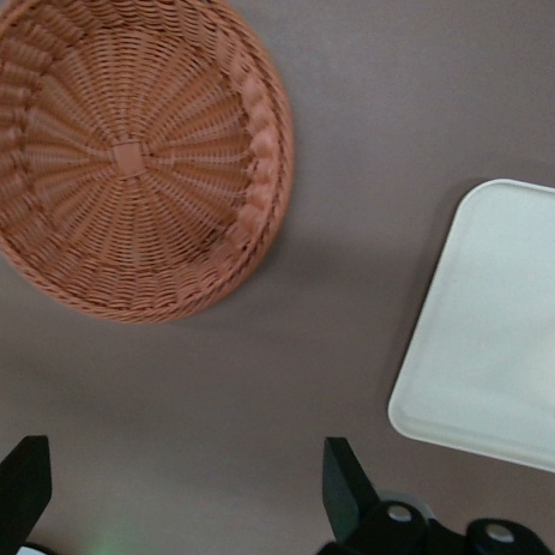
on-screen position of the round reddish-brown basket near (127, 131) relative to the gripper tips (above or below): above
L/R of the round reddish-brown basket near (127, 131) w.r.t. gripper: left
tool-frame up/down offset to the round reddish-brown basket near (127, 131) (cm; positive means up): 15.6
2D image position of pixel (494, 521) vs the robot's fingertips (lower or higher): lower
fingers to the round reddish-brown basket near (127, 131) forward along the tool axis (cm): 29.3
